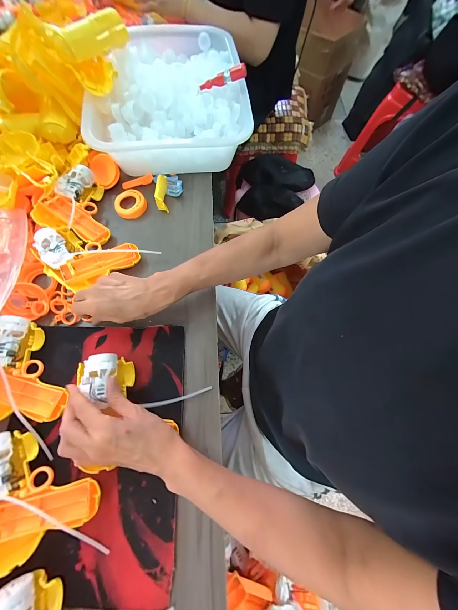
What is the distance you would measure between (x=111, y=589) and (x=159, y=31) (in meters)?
0.922

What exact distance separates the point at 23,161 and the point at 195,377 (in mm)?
486

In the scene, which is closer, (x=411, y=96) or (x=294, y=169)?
(x=294, y=169)

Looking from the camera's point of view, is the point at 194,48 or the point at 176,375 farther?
the point at 194,48

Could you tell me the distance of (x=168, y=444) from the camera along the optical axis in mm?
254

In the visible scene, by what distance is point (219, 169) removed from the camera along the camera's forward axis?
472mm

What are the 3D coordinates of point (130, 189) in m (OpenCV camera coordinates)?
(-0.189, -0.223, 0.443)

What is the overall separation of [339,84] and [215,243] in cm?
143.1

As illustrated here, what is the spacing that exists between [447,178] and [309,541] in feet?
1.051

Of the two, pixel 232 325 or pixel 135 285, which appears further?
pixel 232 325

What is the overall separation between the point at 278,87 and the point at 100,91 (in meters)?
0.706

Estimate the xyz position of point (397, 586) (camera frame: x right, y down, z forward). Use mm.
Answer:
(124, 207, 169)

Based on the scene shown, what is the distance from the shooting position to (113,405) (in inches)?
10.78

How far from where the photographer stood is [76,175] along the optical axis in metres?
0.412

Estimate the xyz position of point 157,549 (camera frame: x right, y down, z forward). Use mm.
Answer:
(-84, 289, 271)

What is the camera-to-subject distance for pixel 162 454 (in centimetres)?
24.8

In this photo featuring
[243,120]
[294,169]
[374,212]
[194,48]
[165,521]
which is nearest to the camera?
[374,212]

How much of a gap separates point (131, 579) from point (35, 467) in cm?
17.1

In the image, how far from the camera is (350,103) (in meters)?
1.479

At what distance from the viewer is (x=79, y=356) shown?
34.4cm

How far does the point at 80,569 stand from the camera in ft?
0.863

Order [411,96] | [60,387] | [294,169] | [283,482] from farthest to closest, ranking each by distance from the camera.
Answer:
[411,96], [294,169], [283,482], [60,387]

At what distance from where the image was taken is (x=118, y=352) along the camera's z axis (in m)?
0.347
